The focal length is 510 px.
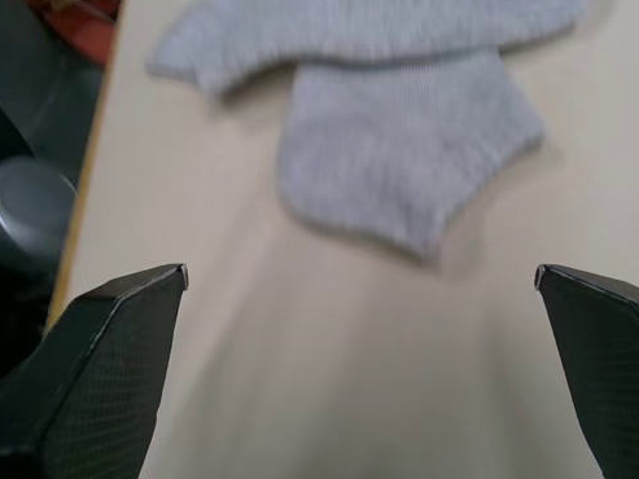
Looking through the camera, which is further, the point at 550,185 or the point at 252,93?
the point at 252,93

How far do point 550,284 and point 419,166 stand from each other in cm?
8.1

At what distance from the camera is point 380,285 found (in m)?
0.157

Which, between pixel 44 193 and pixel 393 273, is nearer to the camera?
pixel 393 273

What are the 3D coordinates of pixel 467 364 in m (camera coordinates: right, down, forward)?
(0.039, 0.033, 0.134)

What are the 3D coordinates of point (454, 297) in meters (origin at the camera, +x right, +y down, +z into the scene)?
(0.039, 0.017, 0.146)

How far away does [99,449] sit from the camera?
0.066 metres

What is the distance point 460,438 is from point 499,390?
0.59 inches

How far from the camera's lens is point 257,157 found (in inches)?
7.97

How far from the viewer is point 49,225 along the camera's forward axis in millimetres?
398

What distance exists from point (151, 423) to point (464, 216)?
109 millimetres

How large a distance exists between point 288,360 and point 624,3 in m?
0.181

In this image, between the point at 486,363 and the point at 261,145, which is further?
the point at 261,145

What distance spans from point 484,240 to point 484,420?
54 mm

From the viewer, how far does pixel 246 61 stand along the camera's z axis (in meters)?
0.206

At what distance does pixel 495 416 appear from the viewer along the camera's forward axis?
0.121 metres

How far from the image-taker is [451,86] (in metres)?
0.187

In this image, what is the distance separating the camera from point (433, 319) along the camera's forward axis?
145 millimetres

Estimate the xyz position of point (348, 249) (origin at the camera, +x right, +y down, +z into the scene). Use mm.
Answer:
(9, 3, 167)

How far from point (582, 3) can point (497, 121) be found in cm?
6.6

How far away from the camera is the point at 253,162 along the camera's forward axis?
7.92 inches

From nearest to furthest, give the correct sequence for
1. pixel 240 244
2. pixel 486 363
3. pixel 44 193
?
pixel 486 363, pixel 240 244, pixel 44 193

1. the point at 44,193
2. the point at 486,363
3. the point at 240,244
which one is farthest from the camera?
the point at 44,193
